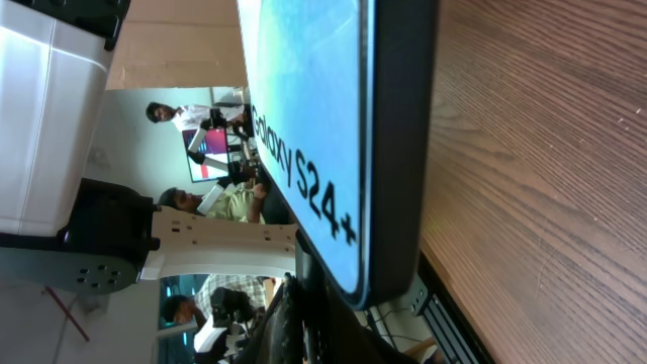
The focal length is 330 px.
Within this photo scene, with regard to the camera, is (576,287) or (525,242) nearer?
(576,287)

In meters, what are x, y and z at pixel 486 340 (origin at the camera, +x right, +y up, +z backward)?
(0.185, -0.178, -0.361)

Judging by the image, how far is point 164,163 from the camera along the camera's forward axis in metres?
3.631

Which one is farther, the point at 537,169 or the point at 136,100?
the point at 136,100

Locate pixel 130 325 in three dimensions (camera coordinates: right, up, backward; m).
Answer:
(-2.258, -1.723, -3.870)

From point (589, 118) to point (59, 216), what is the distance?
41.6 centimetres

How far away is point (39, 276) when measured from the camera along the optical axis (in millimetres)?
283

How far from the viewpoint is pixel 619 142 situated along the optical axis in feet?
0.728

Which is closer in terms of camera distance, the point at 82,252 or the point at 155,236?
the point at 82,252

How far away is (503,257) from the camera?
0.327 m

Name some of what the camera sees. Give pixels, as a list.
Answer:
- phone (314,132)

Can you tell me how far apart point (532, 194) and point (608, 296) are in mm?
92

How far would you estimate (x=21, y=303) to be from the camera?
340.9 centimetres

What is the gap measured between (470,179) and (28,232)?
412 millimetres

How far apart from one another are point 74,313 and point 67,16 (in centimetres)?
467.7

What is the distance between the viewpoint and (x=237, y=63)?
80.4cm

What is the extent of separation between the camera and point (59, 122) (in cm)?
21.6

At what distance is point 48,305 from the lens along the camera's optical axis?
3.565 metres
